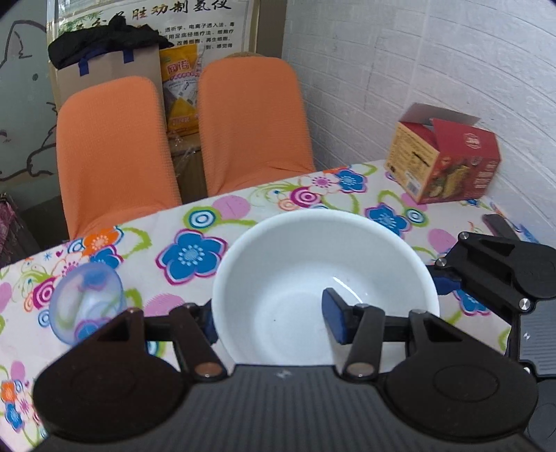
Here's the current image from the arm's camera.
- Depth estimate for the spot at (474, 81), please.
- 41.0 centimetres
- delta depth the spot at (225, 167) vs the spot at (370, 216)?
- 39.5 centimetres
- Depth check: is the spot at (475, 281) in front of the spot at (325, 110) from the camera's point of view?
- yes
